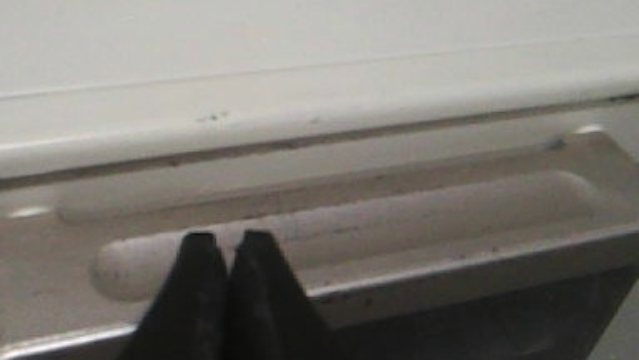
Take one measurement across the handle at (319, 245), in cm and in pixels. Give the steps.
True size ≈ 2.6 cm
Edges: (307, 185), (337, 325)
Size in pixels = √((337 − 307)² + (325 − 185)²) = 143 px
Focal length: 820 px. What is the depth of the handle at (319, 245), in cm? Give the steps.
Depth = focal length × true size / size in pixels = 820 × 2.6 / 143 = 14.9 cm
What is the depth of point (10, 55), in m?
0.148
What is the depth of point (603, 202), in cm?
16.0
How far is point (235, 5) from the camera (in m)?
0.171
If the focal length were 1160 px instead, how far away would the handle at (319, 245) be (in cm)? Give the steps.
Depth = focal length × true size / size in pixels = 1160 × 2.6 / 143 = 21.1 cm
